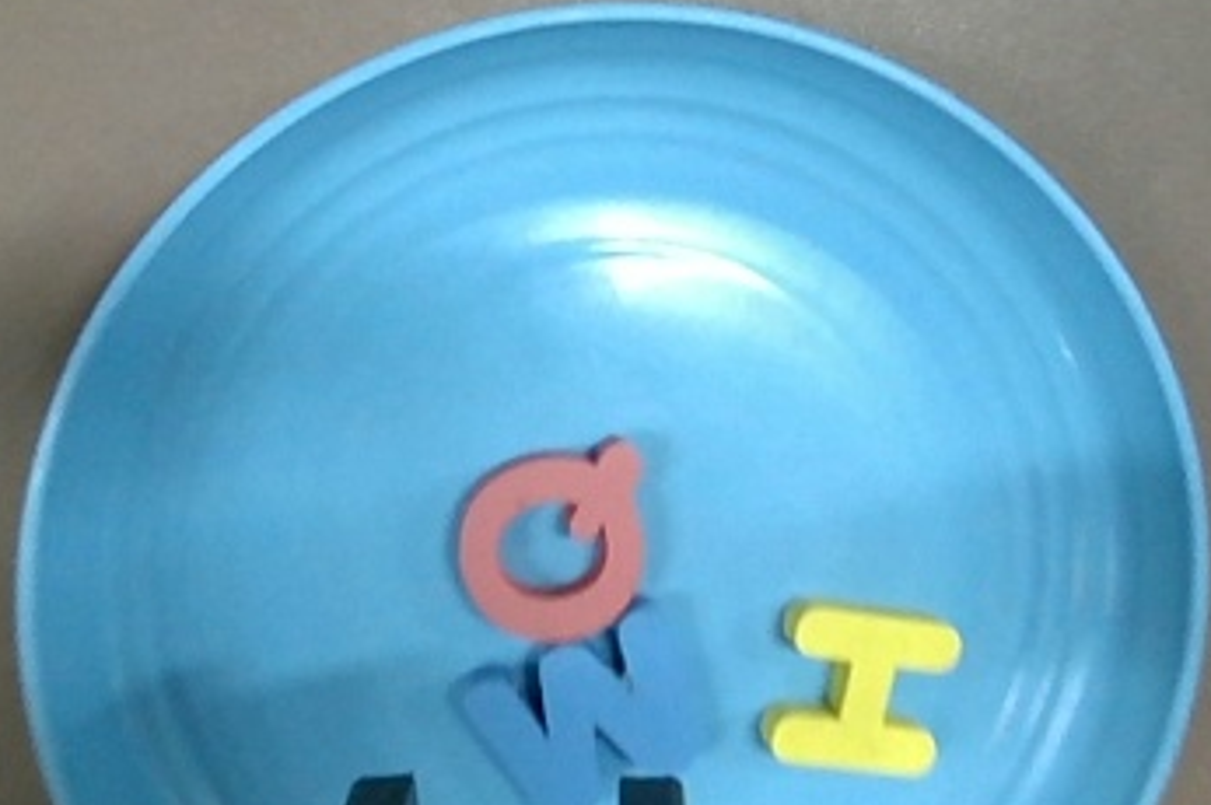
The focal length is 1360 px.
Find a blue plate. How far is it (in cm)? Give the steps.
Location: (694, 232)
Endpoints: (36, 469), (1200, 515)
Size in pixels = sqrt((1200 - 36)^2 + (515 - 469)^2) = 1165 px
Actual size ≈ 19.1 cm
Distance from the camera = focal length * actual size / size in pixels = 1360 * 19.1 / 1165 = 22.3 cm
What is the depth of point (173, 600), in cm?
22.9
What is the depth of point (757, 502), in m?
0.243
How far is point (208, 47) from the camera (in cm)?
23.1
